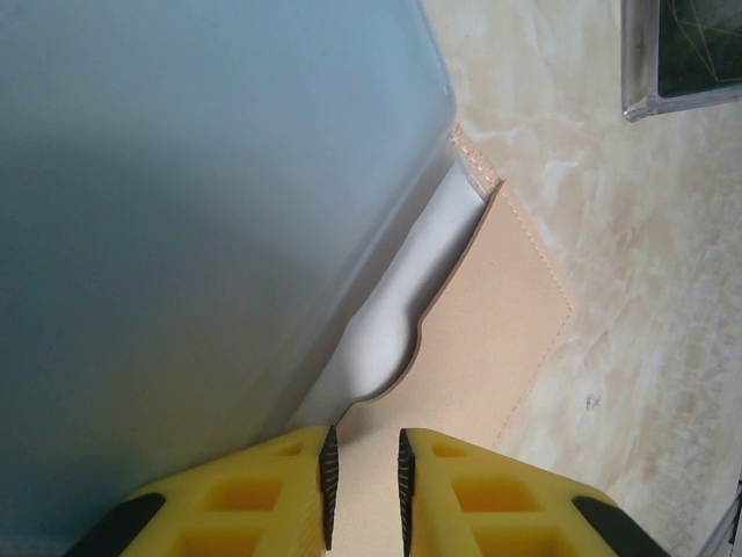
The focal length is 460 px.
right or left: where does the pale blue-grey card @ (174, 209) have to go to get to the card holder @ (499, 313)?
Answer:
right
Relative to where the card holder @ (499, 313) is, is the pale blue-grey card @ (174, 209) closer to the lens or farther from it?
Answer:
closer
On the screen, which way vertically is the pale blue-grey card @ (174, 209) from the card holder @ (499, 313)? Up or down?
Answer:
up
